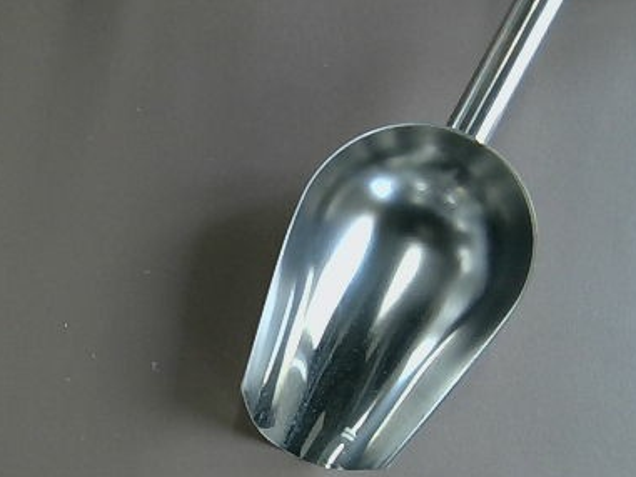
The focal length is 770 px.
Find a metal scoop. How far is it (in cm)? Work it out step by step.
Location: (406, 257)
Edge pixels: (330, 157), (533, 234)
Span in pixels = √((533 − 330)² + (234 − 157)²) = 217 px
Actual span ≈ 8.6 cm
Depth = focal length × actual span ÷ span in pixels = 770 × 8.6 ÷ 217 = 30.5 cm
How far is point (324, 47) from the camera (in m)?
0.36
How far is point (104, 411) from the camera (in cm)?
33.7
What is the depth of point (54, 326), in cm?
34.3
